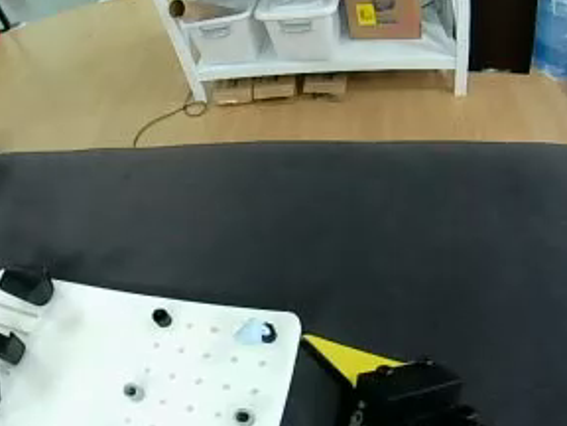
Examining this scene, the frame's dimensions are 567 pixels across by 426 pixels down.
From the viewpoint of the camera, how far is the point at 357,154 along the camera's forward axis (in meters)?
0.38

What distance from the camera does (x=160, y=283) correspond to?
0.33m

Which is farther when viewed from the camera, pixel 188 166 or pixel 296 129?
pixel 296 129

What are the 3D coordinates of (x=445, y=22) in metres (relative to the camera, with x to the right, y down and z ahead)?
(0.780, -0.804, 1.630)

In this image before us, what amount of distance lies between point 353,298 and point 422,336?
2.29 inches

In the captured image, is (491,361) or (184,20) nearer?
(491,361)

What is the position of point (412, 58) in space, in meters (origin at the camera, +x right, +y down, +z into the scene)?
(0.534, -0.577, 1.500)

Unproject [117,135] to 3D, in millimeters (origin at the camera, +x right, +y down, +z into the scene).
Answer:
(-746, -358, 1764)

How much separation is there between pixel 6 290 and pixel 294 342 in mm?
250

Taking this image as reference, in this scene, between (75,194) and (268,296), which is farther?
(75,194)

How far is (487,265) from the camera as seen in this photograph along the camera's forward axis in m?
0.29

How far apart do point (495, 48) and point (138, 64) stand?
1.88m

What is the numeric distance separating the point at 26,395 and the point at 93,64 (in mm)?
2511

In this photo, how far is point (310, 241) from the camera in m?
0.33

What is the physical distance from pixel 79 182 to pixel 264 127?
1.24 meters

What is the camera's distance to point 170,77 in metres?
1.99

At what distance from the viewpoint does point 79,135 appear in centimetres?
183.5

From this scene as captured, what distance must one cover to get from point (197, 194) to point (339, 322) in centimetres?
18.3

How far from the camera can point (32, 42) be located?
2.92 meters

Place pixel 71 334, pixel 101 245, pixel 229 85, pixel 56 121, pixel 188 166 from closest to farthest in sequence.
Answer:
pixel 71 334 < pixel 101 245 < pixel 188 166 < pixel 229 85 < pixel 56 121

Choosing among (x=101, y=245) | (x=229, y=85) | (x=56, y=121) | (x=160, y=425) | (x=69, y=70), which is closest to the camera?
(x=160, y=425)

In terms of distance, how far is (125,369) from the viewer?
10.68 inches

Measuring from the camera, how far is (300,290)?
30.4 cm
